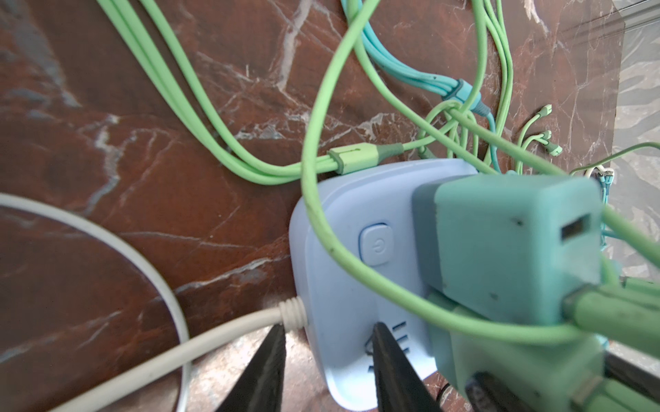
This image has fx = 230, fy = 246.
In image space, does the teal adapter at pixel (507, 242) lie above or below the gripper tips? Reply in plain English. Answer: In the photo, the teal adapter at pixel (507, 242) is above the gripper tips.
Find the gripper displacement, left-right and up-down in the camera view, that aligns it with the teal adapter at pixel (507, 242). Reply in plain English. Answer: 0.049 meters to the right and 0.051 meters up in the gripper's own frame.
